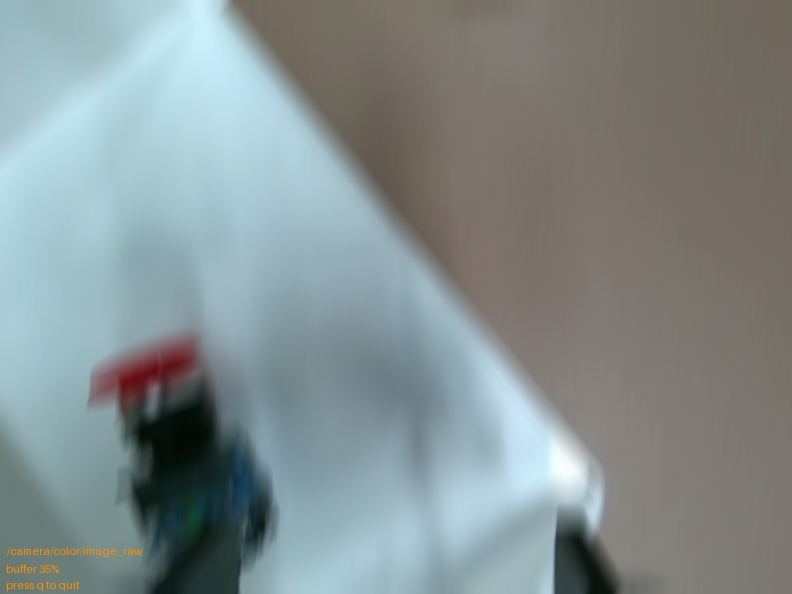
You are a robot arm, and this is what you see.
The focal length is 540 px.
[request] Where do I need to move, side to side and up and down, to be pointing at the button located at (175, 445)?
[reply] 8.5 cm to the left, 1.6 cm up
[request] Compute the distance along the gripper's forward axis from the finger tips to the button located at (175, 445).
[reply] around 3.6 cm
